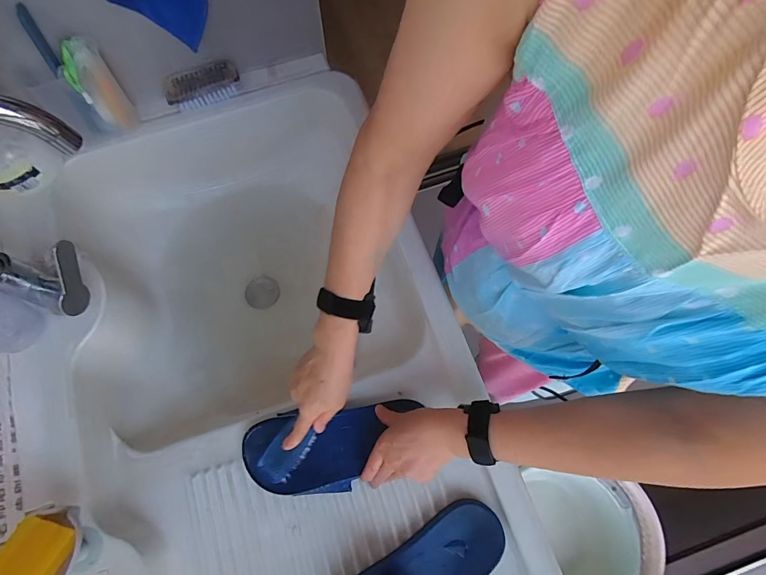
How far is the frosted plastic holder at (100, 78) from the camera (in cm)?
58.5
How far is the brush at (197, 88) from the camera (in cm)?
65.4
